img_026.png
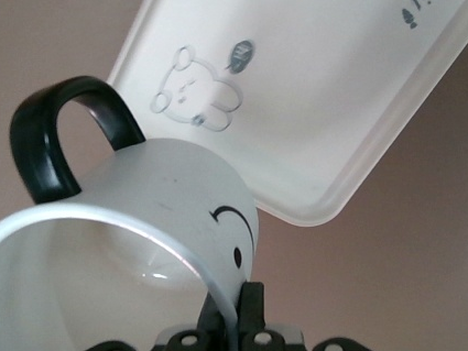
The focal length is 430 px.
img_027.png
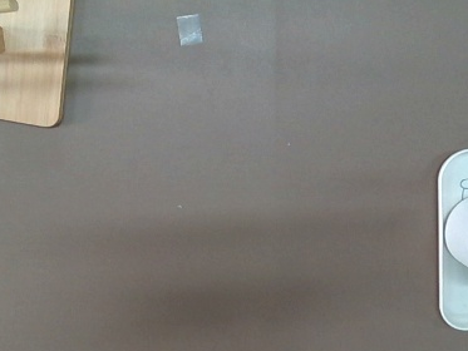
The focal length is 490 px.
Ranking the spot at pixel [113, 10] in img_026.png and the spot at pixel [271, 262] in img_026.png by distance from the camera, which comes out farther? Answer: The spot at pixel [271, 262] in img_026.png is the farther one.
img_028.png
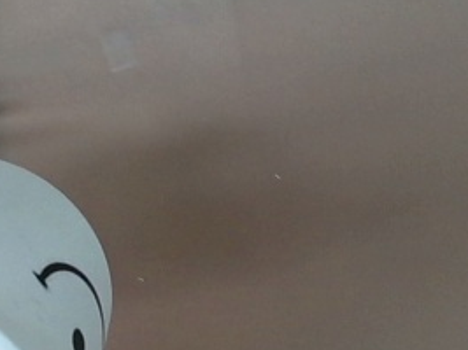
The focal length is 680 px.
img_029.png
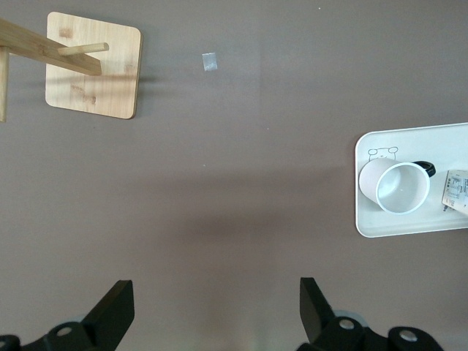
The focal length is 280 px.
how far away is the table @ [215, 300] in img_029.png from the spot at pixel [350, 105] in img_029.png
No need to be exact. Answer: Looks like 19 inches.
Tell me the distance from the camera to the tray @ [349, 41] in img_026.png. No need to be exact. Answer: It's roughly 12 inches from the lens.
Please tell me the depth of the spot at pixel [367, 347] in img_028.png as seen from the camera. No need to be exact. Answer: Roughly 24 inches.
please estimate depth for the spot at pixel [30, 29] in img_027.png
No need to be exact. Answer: Estimated at 21 inches.
